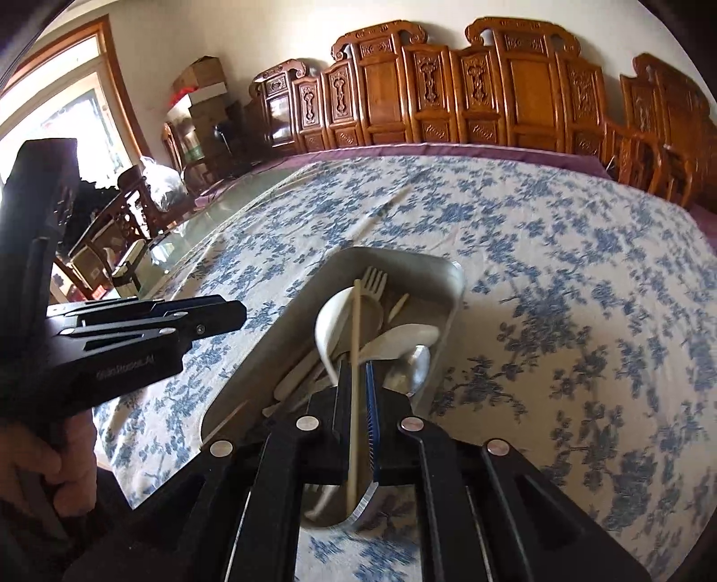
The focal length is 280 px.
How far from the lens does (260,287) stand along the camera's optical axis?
0.34 meters

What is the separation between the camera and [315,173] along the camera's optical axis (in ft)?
2.12

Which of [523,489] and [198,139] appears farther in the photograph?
[198,139]

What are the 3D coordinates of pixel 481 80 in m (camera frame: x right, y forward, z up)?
(0.531, 0.795, 0.945)

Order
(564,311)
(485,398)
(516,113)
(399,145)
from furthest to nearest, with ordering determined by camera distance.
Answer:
(399,145)
(516,113)
(564,311)
(485,398)

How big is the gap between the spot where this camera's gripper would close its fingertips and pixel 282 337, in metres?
0.10

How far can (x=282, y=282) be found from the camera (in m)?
0.34

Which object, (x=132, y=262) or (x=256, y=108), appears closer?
(x=132, y=262)

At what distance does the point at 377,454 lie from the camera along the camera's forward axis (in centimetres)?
7.0

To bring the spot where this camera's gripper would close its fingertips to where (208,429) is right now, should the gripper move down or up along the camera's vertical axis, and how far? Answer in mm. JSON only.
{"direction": "down", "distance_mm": 48}

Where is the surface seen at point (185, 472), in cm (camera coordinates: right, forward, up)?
(-4.5, 5.2, -4.5)

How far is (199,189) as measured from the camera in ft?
4.69

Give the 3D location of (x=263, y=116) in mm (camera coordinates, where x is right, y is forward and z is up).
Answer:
(-621, 1449, 1235)

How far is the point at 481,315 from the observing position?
0.23 meters

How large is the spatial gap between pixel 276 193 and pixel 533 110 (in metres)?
1.07

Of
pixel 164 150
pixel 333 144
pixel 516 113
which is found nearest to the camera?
pixel 516 113

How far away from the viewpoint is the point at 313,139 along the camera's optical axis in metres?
1.39

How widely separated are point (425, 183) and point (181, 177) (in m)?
1.75

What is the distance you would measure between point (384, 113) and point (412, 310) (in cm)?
126.9

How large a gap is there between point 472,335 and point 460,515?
0.629ft

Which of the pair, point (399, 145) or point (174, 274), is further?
point (399, 145)

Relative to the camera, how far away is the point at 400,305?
9.90 inches

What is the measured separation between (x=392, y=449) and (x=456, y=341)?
6.41 inches

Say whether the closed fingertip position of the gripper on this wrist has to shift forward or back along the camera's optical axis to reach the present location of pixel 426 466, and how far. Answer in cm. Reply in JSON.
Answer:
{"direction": "back", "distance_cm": 7.0}

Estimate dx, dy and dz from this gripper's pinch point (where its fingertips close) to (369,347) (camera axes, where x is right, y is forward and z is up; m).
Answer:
(0.008, 0.079, 0.002)

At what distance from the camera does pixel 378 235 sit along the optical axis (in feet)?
1.17

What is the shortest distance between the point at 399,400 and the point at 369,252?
6.80 inches
